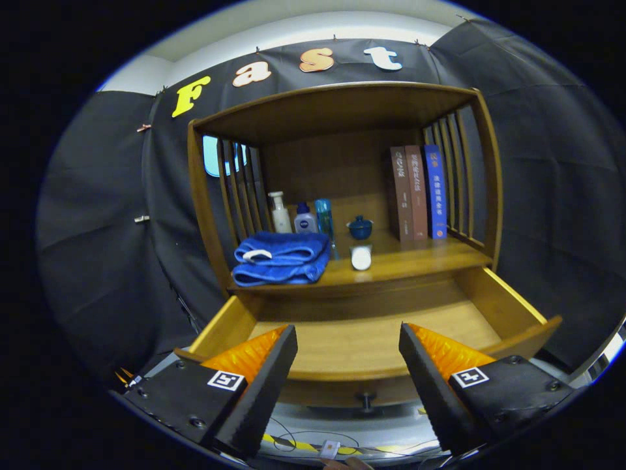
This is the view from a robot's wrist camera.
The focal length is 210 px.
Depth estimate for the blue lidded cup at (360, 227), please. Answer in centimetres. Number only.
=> 54.7
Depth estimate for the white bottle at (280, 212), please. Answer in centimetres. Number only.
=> 57.2
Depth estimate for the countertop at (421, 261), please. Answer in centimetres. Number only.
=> 36.8
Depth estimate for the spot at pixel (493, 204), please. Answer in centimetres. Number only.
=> 27.7
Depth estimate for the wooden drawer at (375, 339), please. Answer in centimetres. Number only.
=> 33.1
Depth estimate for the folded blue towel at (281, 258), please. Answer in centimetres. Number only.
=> 40.1
